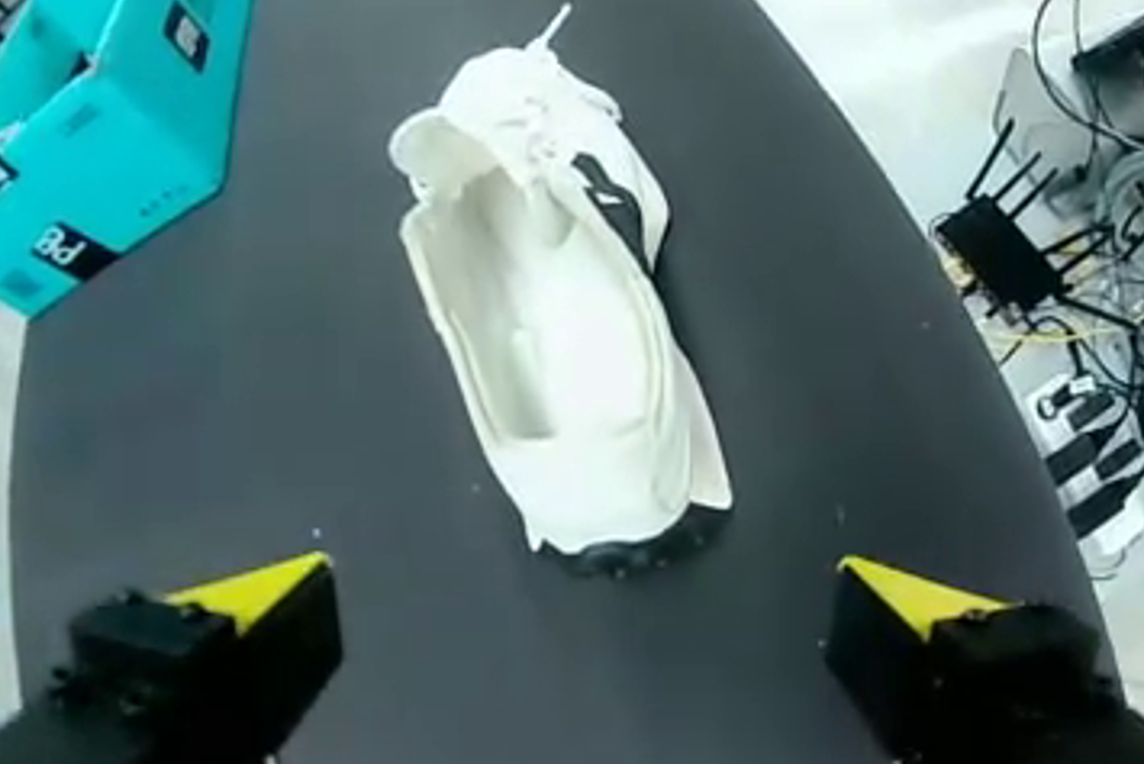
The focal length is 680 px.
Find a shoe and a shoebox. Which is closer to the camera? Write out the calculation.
Shoe: pixel (572, 217), depth ≈ 26.0 cm
Shoebox: pixel (98, 120), depth ≈ 37.4 cm
Compare the depths: 26.0 < 37.4
Closer: shoe
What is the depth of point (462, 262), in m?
0.264
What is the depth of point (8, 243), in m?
0.420
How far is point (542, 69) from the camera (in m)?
0.340
